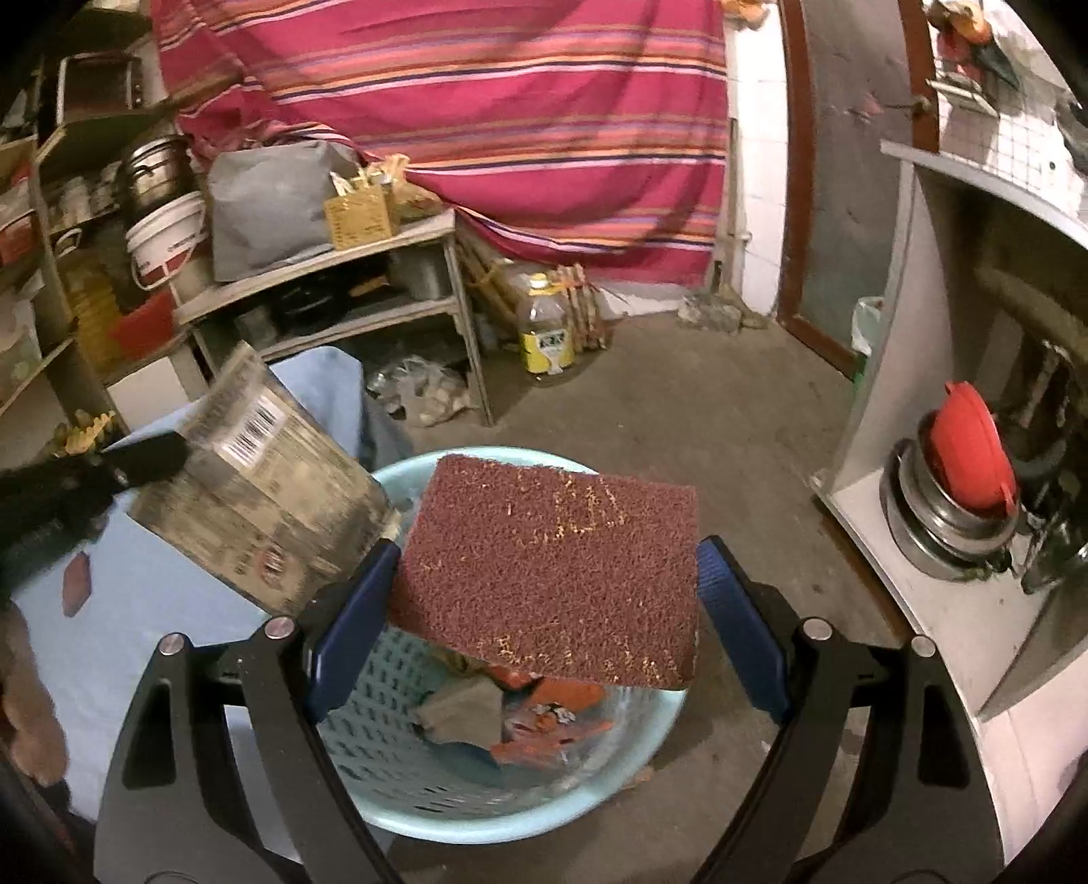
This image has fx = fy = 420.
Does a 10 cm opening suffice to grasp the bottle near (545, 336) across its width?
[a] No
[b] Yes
[a]

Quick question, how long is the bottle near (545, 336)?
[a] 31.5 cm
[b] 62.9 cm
[a]

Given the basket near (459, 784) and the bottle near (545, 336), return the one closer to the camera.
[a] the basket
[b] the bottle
[a]

